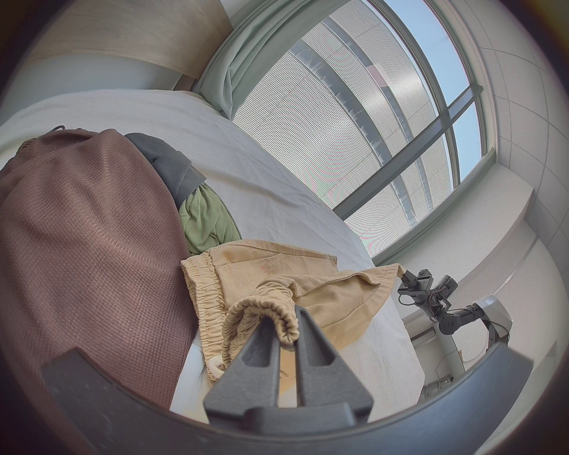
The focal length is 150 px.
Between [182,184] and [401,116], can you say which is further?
[401,116]

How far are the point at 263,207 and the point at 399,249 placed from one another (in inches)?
82.39

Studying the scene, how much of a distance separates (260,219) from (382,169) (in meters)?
1.486

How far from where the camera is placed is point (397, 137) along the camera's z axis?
3.559 feet

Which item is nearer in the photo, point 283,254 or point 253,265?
point 253,265

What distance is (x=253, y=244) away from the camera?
232 millimetres

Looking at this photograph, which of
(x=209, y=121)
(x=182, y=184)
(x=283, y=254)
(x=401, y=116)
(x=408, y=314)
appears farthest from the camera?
(x=408, y=314)

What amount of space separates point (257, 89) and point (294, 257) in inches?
41.75

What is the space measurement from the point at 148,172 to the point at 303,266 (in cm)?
32.7

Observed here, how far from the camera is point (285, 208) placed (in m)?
0.508

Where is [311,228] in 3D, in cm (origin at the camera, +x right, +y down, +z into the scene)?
(10.4, 0.3, 57.7)

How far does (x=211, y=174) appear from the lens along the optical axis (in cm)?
30.9

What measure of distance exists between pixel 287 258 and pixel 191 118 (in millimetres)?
585

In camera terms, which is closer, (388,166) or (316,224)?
(316,224)

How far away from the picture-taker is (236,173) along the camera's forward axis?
0.405 meters

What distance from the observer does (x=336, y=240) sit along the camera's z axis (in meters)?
0.740

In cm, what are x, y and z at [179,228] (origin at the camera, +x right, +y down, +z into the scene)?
(-12.1, 0.1, 15.6)

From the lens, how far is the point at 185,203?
0.176m

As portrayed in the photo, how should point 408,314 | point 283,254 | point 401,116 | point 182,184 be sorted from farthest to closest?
1. point 408,314
2. point 401,116
3. point 283,254
4. point 182,184

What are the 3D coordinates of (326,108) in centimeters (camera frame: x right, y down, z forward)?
(30.0, -85.0, 89.9)

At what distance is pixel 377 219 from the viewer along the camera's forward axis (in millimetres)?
1537

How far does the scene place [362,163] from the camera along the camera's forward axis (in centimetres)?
123.9

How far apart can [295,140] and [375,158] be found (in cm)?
78.0
